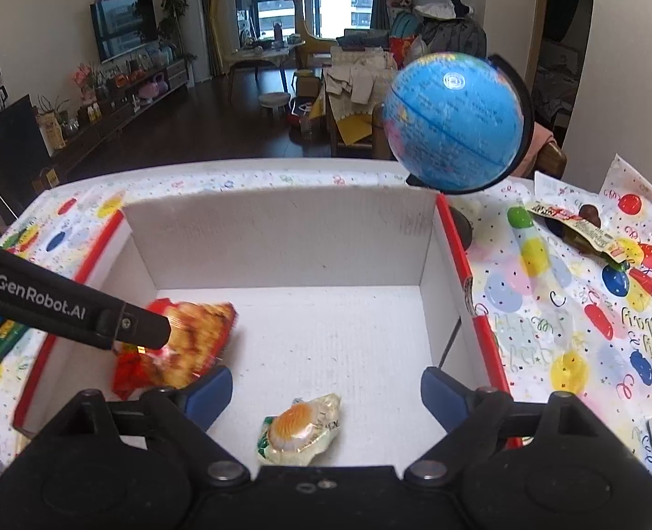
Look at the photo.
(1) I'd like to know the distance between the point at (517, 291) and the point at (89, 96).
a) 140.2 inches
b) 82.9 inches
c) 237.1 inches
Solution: a)
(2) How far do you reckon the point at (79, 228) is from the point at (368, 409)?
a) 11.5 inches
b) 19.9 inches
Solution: b)
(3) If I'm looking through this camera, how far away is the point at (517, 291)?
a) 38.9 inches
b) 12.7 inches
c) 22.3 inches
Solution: b)
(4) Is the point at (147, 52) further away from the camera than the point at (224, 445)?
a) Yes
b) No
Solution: a)
